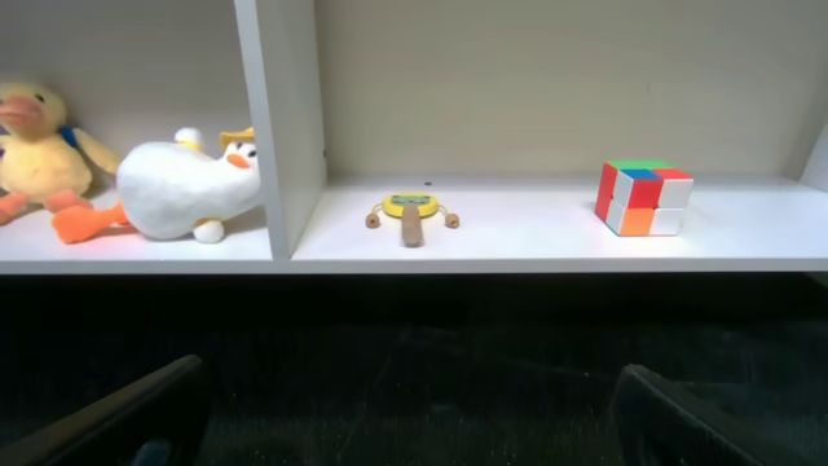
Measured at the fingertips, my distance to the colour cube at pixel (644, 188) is 12 inches.
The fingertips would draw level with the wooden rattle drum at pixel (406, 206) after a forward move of 11 inches.
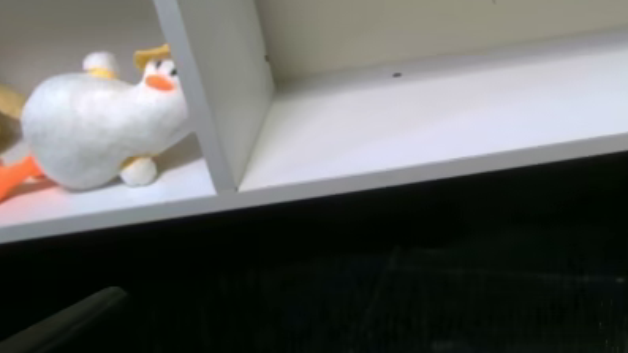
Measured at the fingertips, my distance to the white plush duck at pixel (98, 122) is 12 inches.
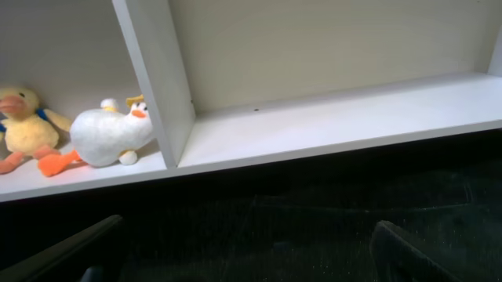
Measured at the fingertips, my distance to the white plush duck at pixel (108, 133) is 12 inches.
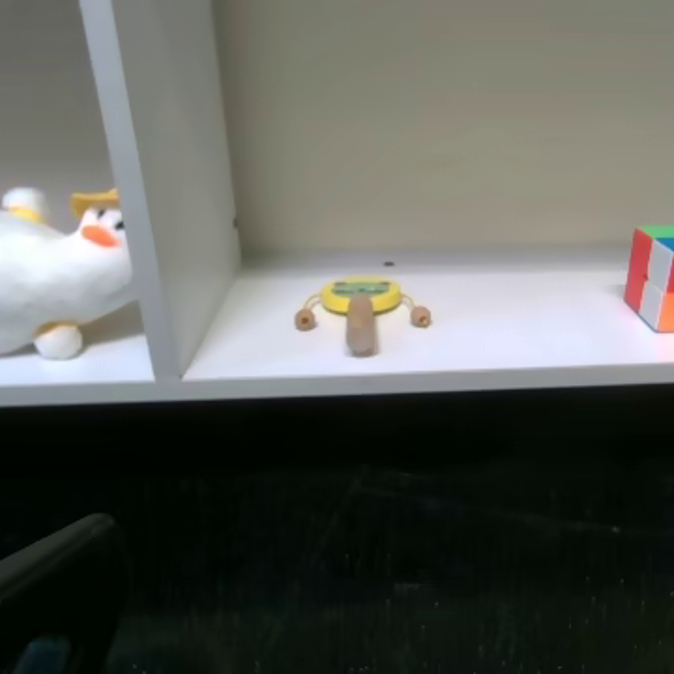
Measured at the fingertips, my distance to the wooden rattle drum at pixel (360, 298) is 11 inches.
